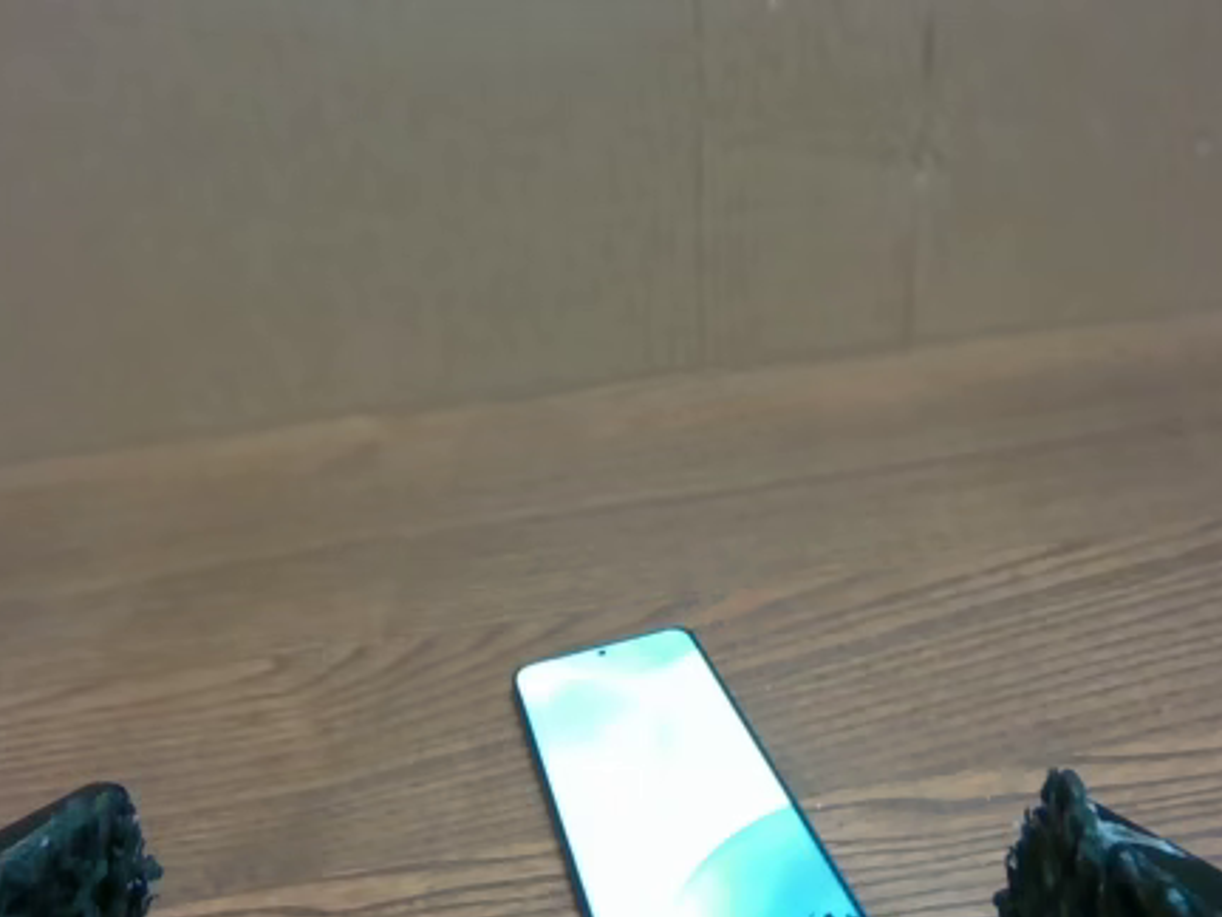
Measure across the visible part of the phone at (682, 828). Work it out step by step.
Physical size ≈ 7.3 cm
Endpoints: (570, 864), (788, 795)
Apparent size = √((788 − 570)² + (864 − 795)²) = 229 px
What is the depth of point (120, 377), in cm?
55.8
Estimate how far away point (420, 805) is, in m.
0.317
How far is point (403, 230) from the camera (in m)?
0.546
